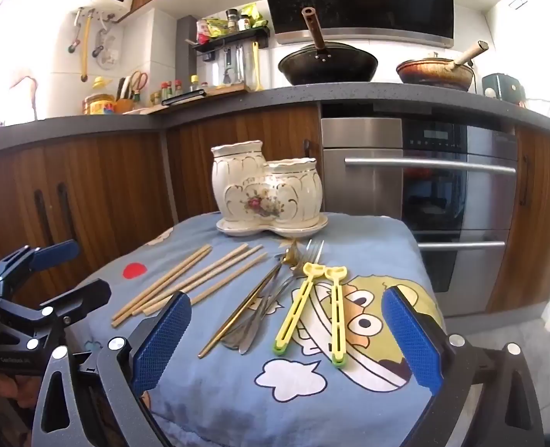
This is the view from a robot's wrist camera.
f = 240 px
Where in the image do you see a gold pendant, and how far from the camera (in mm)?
I can't find the gold pendant in this picture.
Where in the image do you see an oven, and how far from the camera (in mm)?
(422,187), 508 millimetres
camera distance: the kitchen worktop at (249,98) less than the spot at (375,222)?
no
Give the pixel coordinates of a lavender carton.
I can't answer that: there isn't a lavender carton in the photo.
